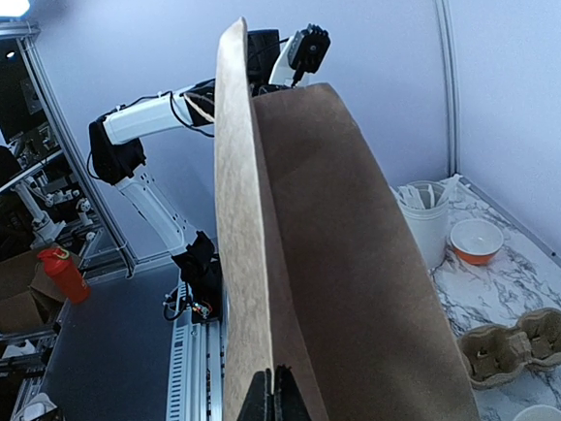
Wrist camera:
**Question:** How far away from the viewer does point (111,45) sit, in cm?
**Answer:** Approx. 63.8 centimeters

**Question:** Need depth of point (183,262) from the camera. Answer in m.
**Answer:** Approx. 0.672 meters

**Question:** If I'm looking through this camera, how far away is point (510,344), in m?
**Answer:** Approx. 0.398 meters

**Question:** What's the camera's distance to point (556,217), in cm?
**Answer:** Approx. 55.3 centimeters

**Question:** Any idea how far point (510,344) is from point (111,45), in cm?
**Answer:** Approx. 96.9 centimeters

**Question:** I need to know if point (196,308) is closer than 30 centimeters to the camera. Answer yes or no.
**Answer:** No

